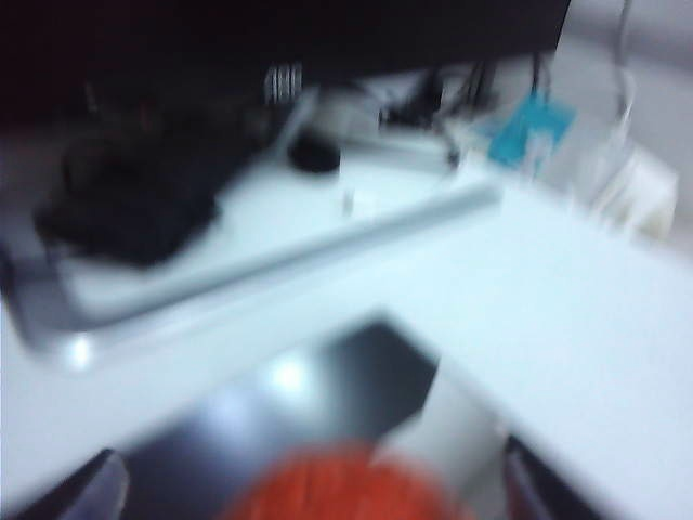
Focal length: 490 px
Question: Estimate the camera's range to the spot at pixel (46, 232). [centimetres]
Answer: 25.5

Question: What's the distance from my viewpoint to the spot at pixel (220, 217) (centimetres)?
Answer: 31.6

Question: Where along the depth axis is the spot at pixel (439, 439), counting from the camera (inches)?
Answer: 7.9

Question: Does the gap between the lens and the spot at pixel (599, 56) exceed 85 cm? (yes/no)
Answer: No.

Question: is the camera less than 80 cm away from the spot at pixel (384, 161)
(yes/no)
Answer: Yes.

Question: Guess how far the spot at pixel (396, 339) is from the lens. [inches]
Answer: 9.7

